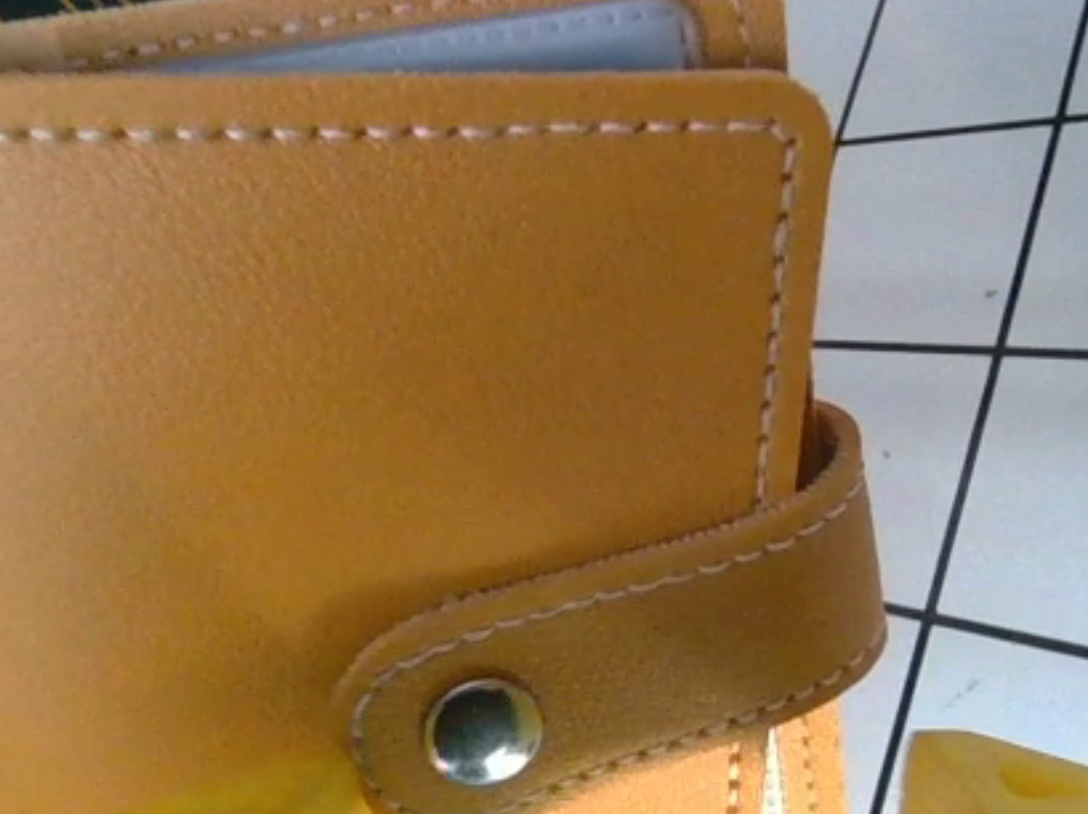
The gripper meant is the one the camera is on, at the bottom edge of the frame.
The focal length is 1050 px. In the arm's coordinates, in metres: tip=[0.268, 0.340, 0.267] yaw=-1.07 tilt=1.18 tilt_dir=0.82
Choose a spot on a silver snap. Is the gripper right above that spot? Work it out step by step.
Silver snap: pixel (485, 730)
Going straight down, the gripper lands at: (639, 795)
Gap right in the picture ≈ 0.000 m
Gap up in the picture ≈ 0.000 m
Picture right, in the arm's axes = (cos(yaw), sin(yaw)) = (cos(-1.07), sin(-1.07)) = (0.480, -0.877)
Picture up, in the arm's axes = (-sin(yaw), cos(yaw)) = (0.877, 0.480)
Move = gap right · picture right + gap up · picture up = 0.000 · (0.480, -0.877) + 0.000 · (0.877, 0.480) = (0.000, 0.000) m
Goal = tip + move = (0.268, 0.340) + (0.000, 0.000) = (0.268, 0.340) m
Distance to move = √(0.000² + 0.000²) = 0.000 m
Lined up (within 0.02 m)? 0.000 < 0.02, so yes
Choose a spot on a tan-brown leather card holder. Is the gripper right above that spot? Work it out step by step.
Tan-brown leather card holder: pixel (293, 408)
Going straight down, the gripper lands at: (639, 795)
Gap right in the picture ≈ 0.002 m
Gap up in the picture ≈ 0.017 m
Picture right, in the arm's axes = (cos(yaw), sin(yaw)) = (cos(-1.07), sin(-1.07)) = (0.480, -0.877)
Picture up, in the arm's axes = (-sin(yaw), cos(yaw)) = (0.877, 0.480)
Move = gap right · picture right + gap up · picture up = 0.002 · (0.480, -0.877) + 0.017 · (0.877, 0.480) = (0.016, 0.006) m
Goal = tip + move = (0.268, 0.340) + (0.016, 0.006) = (0.284, 0.346) m
Distance to move = √(0.016² + 0.006²) = 0.017 m
Lined up (within 0.02 m)? 0.017 < 0.02, so yes
